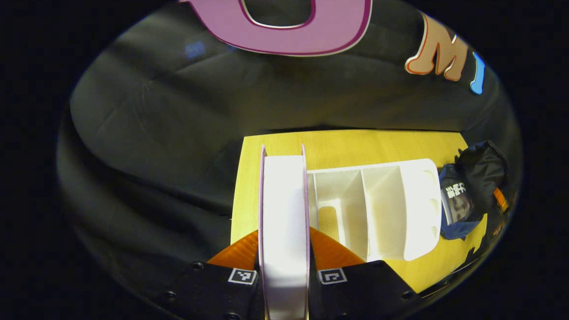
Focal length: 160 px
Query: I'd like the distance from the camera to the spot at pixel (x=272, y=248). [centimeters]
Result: About 9.4 centimetres.
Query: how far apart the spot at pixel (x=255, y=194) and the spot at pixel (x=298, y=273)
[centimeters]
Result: About 34.5 centimetres.
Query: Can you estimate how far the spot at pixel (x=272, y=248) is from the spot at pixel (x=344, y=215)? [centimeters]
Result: About 31.2 centimetres.
